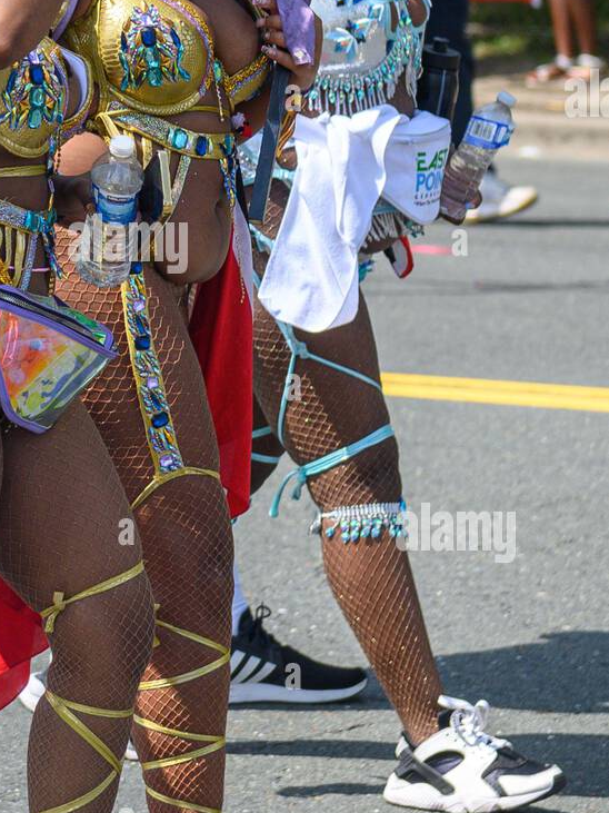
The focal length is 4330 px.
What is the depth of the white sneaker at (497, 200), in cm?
1950.0
